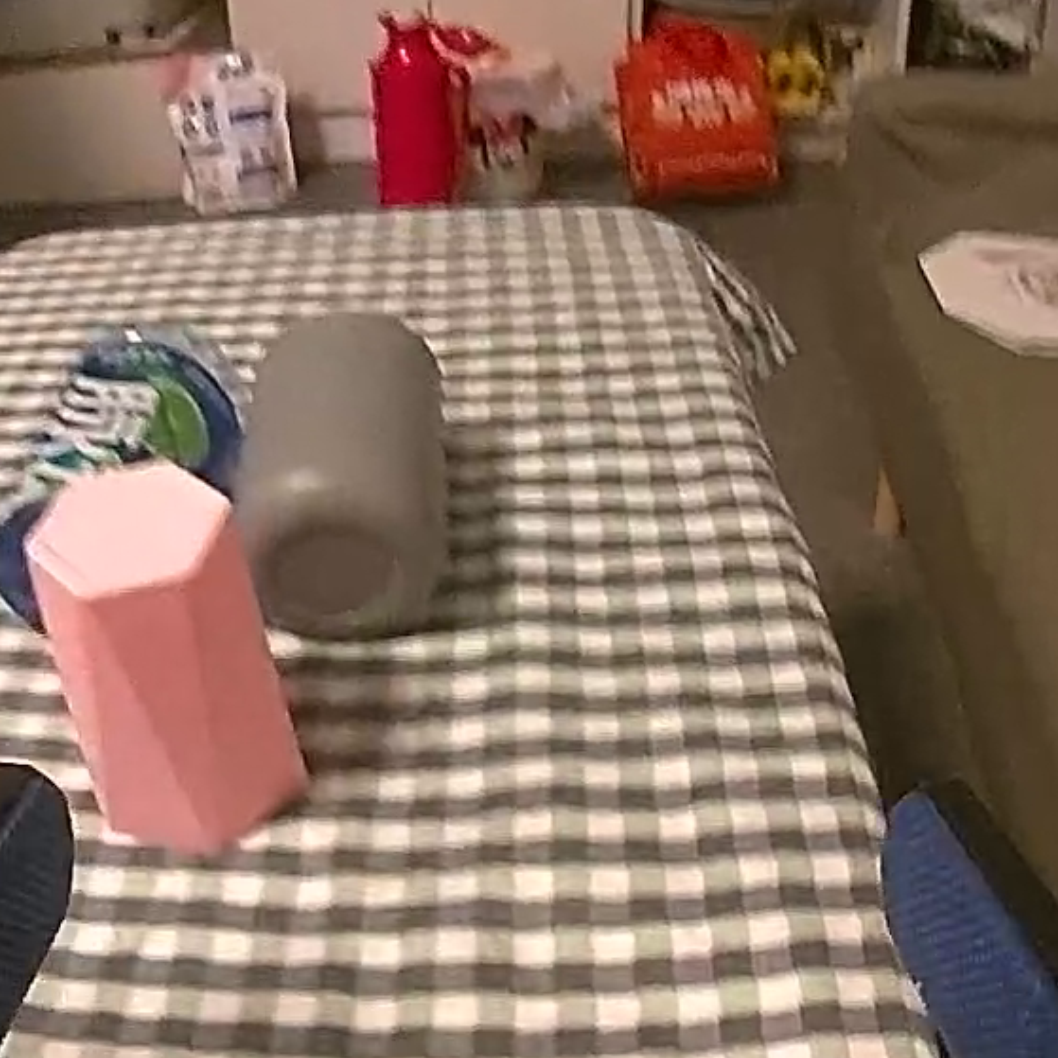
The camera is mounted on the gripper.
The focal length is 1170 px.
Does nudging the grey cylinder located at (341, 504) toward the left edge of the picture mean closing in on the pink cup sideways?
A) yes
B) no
A)
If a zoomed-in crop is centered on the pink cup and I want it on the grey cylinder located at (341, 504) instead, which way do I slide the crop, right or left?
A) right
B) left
A)
